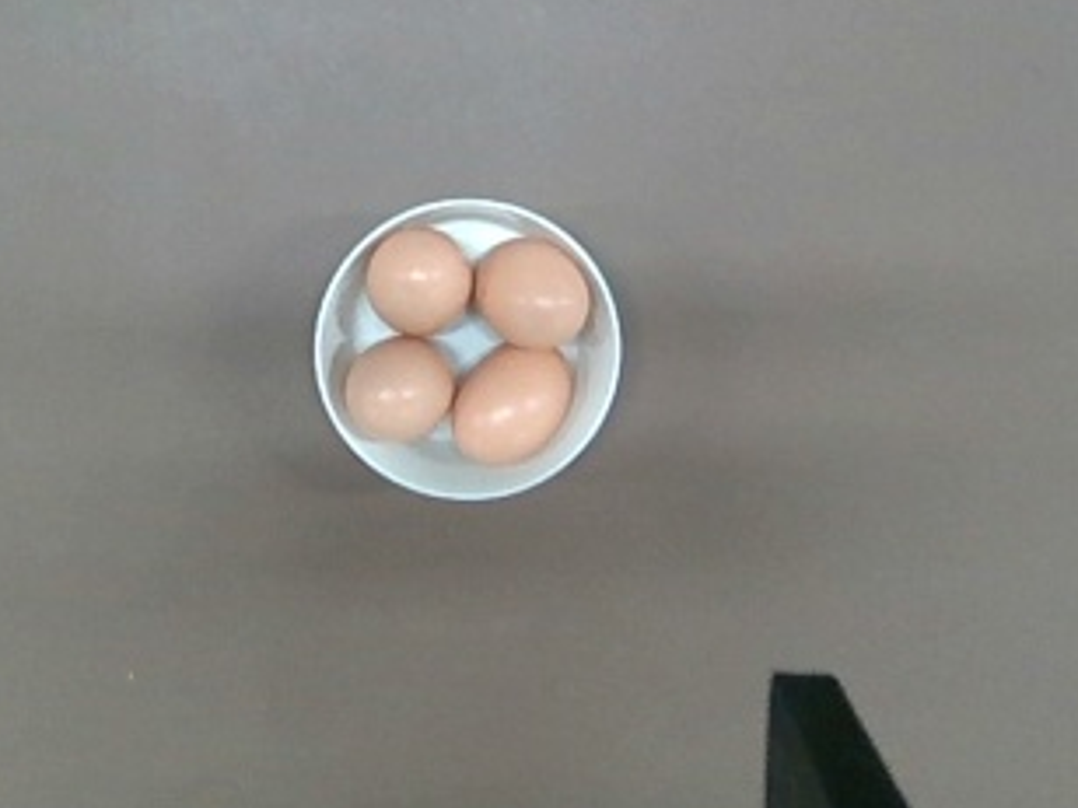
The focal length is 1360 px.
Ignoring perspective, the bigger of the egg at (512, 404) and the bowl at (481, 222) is the bowl.
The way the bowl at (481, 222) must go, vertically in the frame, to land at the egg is down.
